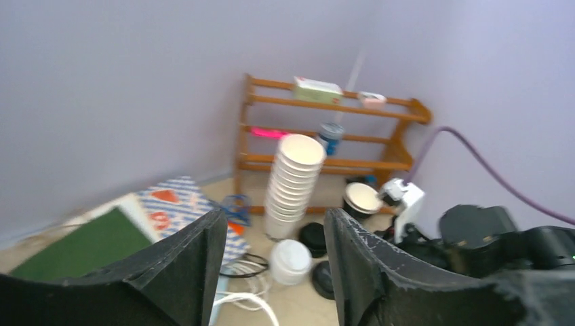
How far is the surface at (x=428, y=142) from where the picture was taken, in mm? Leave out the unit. 817
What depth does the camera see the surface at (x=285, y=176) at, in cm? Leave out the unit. 56
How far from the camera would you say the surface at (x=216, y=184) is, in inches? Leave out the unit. 32
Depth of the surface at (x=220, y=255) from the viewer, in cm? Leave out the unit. 14
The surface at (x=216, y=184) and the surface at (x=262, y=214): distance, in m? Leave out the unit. 0.16
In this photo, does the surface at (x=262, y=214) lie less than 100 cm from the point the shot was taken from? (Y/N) Y
